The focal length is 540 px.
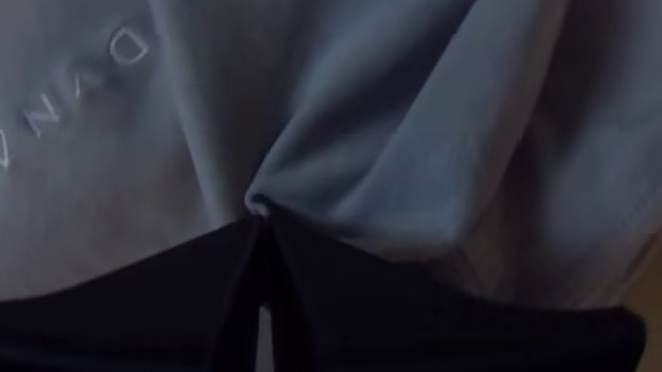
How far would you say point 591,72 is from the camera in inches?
5.08

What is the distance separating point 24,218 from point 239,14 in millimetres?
83

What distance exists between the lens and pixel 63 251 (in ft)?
0.432

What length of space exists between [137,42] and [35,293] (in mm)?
76

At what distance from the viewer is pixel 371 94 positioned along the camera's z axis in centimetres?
11.1

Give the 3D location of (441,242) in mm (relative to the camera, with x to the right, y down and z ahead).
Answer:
(22, 12, 107)

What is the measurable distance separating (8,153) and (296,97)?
0.084 metres

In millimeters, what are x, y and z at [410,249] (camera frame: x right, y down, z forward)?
(16, 13, 108)

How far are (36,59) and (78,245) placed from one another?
0.053 m

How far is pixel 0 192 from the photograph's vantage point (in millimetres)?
130

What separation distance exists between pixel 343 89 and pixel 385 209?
0.086ft

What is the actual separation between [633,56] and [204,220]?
122 millimetres

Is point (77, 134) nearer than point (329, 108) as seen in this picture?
No

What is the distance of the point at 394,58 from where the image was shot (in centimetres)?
11.0

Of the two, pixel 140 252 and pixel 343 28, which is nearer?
pixel 343 28

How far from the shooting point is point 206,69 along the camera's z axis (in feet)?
0.358

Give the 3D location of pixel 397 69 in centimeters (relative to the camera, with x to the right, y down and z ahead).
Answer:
(1.4, -2.4, 11.0)

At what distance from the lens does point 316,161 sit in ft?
0.364

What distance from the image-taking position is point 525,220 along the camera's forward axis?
0.421 feet

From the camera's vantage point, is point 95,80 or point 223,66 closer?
point 223,66

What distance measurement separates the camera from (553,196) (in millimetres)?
128
